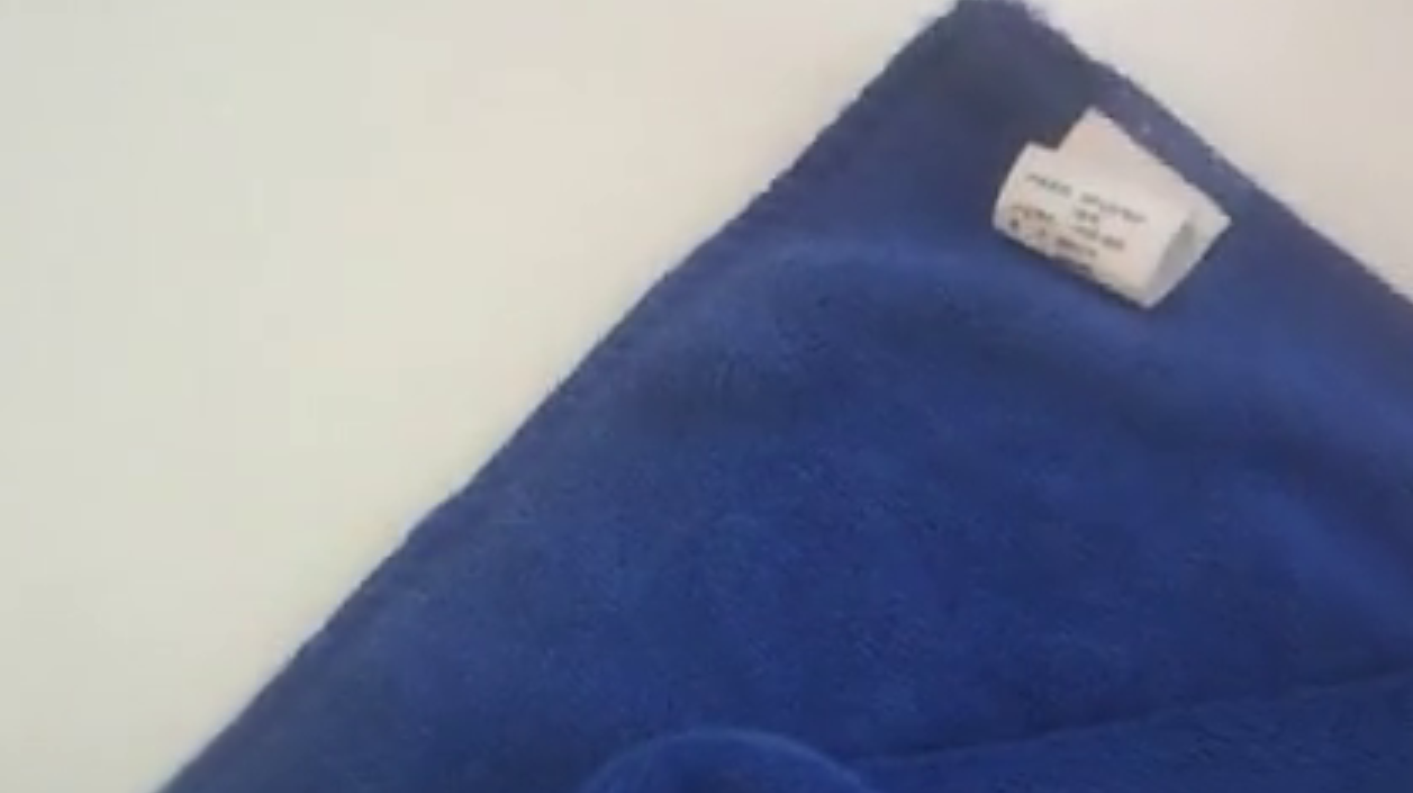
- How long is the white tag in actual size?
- 3.0 centimetres
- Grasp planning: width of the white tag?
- 2.0 centimetres
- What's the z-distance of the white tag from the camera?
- 23.1 centimetres
